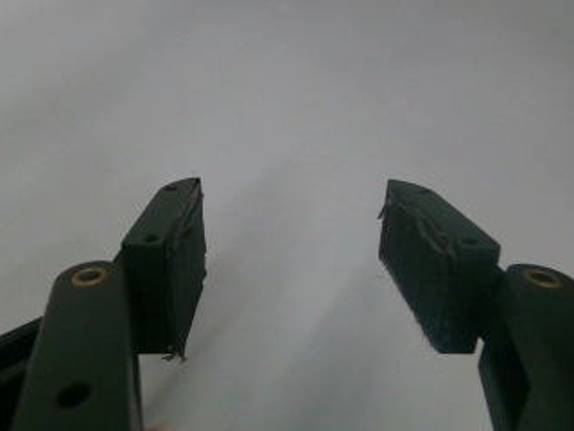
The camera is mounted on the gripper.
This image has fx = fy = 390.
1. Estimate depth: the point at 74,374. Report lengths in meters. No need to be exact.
0.05
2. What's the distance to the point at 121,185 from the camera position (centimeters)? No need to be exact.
14
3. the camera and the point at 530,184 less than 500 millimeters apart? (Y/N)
Y
